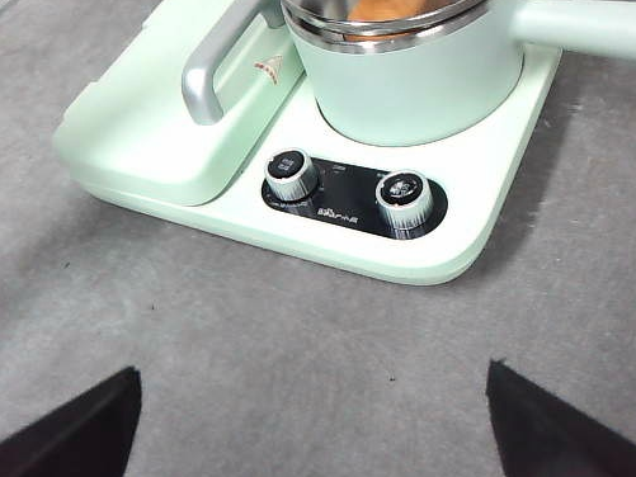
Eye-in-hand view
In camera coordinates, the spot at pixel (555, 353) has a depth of 345 millimetres.
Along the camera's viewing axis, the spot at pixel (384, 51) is 338 millimetres out.
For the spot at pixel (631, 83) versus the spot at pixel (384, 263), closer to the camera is the spot at pixel (384, 263).
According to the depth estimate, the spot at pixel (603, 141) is 422 millimetres from the camera.
